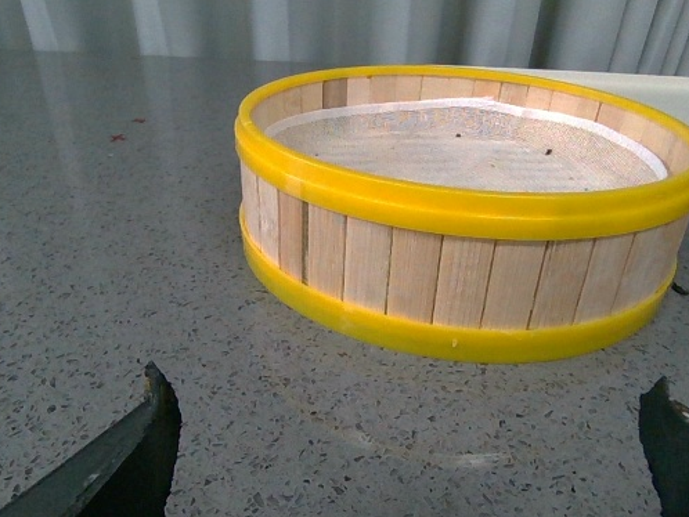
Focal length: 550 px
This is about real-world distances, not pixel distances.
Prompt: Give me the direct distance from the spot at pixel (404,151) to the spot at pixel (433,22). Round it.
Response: ~45 cm

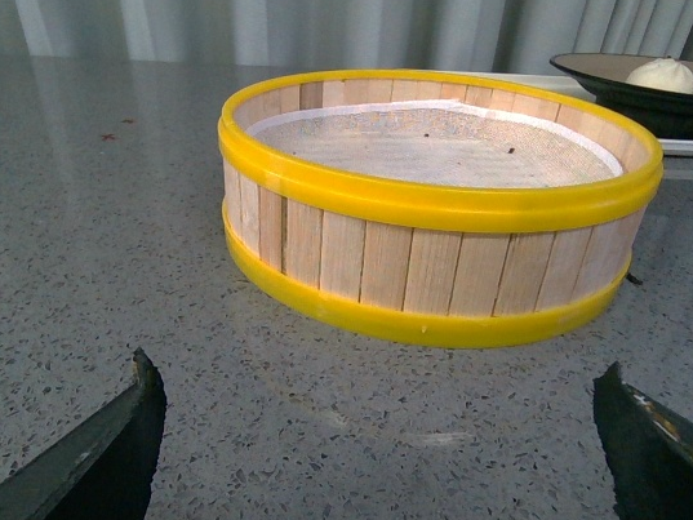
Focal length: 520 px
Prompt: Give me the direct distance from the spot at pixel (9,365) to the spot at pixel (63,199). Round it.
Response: ~16 cm

